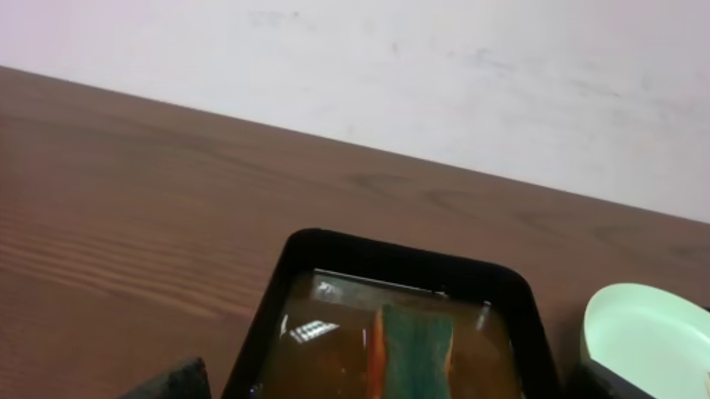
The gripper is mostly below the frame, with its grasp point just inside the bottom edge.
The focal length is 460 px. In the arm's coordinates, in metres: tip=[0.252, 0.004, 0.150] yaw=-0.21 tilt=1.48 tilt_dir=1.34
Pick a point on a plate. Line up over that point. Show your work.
Plate: at (672, 348)
Where the gripper would land: below the picture
Error right in the picture ≈ 0.254 m
Error up in the picture ≈ 0.184 m
Picture right, in the arm's axes = (cos(yaw), sin(yaw)) = (cos(-0.21), sin(-0.21)) = (0.978, -0.208)
Picture up, in the arm's axes = (-sin(yaw), cos(yaw)) = (0.208, 0.978)
Move = error right × picture right + error up × picture up = 0.254 × (0.978, -0.208) + 0.184 × (0.208, 0.978) = (0.287, 0.127) m
New position = tip + move = (0.252, 0.004) + (0.287, 0.127) = (0.539, 0.131) m
Length of the move = √(0.287² + 0.127²) = 0.314 m
Lined up already (within 0.02 m)? 0.314 ≥ 0.02, so no
